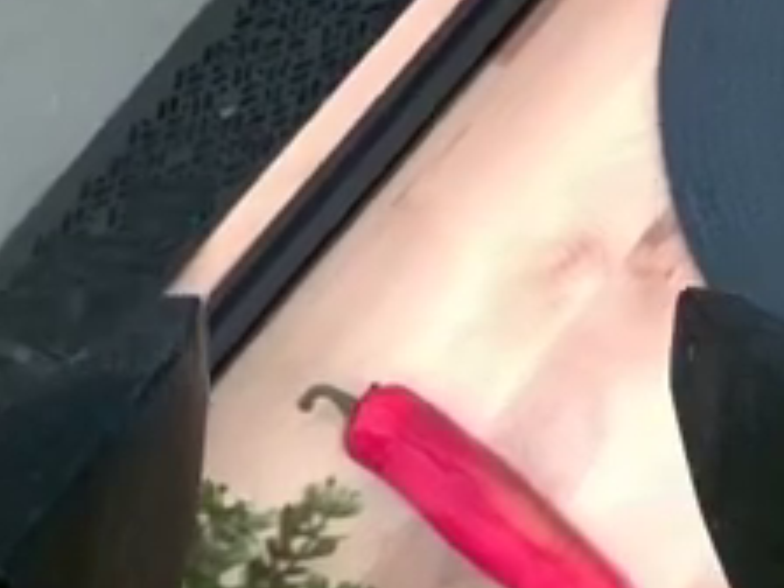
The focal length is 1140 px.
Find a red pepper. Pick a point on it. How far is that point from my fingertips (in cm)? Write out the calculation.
Where the fingertips would meet: at (438, 347), depth ≈ 11.0 cm
Red pepper: at (474, 498), depth ≈ 38.8 cm
Forward = object depth - fingertip depth = 38.8 - 11.0 = 27.8 cm
Right of the fingertips ≈ 3.8 cm
Down from the fingertips ≈ 10.1 cm
Total distance = √(forward² + right² + down²) = √(27.8² + 3.8² + 10.1²) = 29.8 cm
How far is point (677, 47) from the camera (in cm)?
45.6
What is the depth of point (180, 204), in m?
0.800
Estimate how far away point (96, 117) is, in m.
1.531
